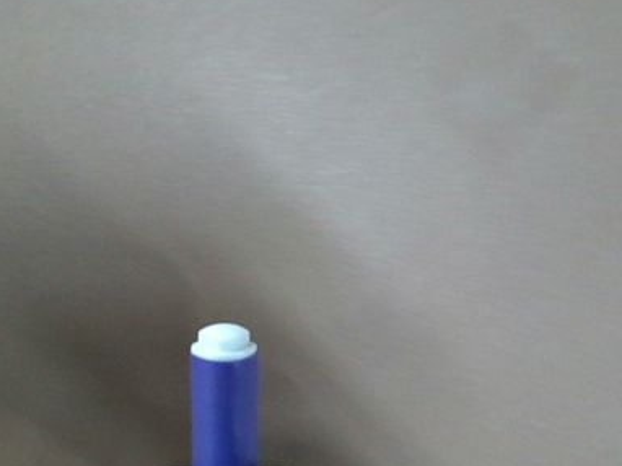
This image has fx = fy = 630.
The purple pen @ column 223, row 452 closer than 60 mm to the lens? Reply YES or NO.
NO

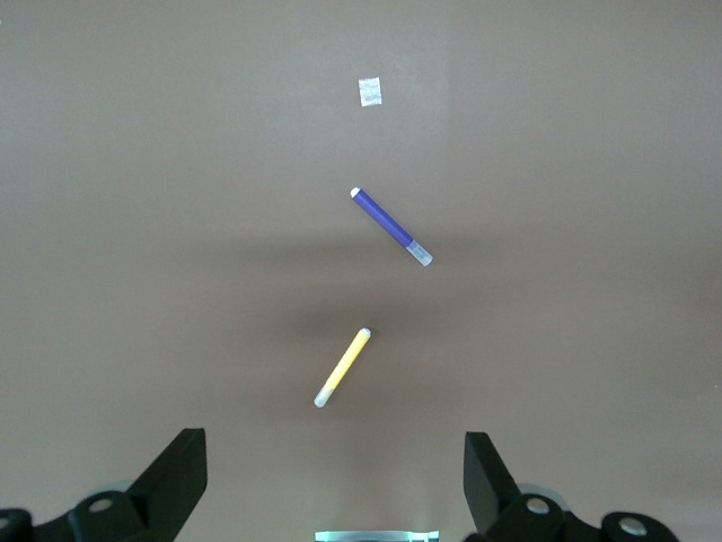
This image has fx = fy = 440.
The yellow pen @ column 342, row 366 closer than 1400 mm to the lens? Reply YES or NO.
YES

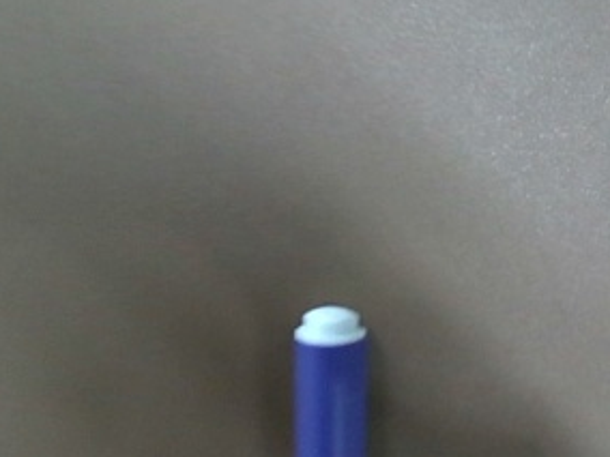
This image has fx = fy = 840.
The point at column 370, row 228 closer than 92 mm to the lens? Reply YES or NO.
NO

